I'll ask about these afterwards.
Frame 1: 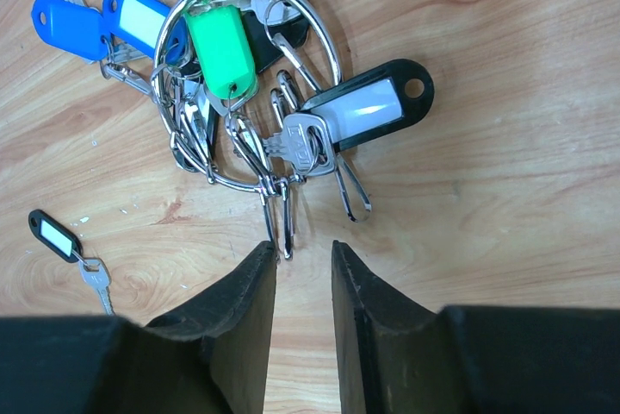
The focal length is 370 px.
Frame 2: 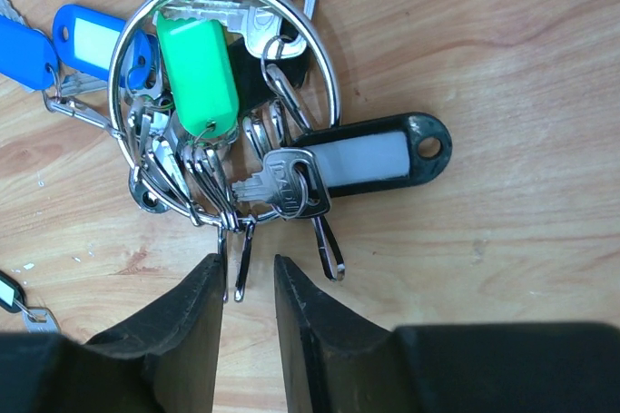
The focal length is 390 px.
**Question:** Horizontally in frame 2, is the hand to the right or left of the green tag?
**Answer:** right

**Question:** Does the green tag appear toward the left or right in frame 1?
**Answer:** left

